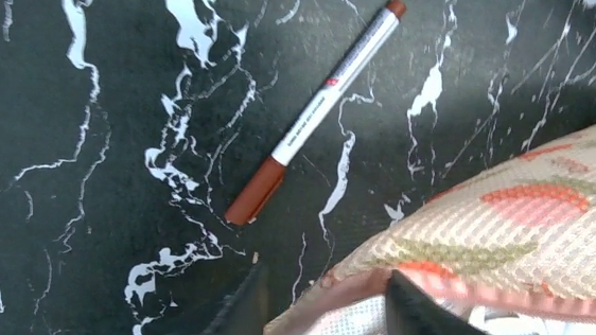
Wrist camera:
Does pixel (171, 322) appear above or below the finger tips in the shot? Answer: Pixel (171, 322) appears below the finger tips in the shot.
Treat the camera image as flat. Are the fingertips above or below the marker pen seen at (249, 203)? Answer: The fingertips appear below the marker pen seen at (249, 203) in the camera image.
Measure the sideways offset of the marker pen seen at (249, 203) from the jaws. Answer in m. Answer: Approximately 0.042 m left.
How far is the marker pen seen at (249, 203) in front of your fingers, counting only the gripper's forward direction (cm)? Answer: The marker pen seen at (249, 203) is 8.2 cm ahead.
